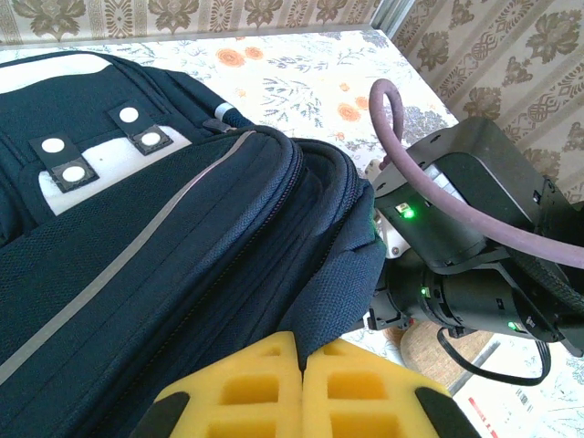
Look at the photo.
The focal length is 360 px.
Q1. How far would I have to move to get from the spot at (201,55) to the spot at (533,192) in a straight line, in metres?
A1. about 0.437 metres

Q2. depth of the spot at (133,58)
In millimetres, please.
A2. about 426 millimetres

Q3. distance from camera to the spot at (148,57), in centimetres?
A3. about 43.6 centimetres

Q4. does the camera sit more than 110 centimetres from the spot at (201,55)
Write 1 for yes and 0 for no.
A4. 0

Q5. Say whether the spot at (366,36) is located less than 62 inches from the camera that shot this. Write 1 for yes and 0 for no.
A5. 1

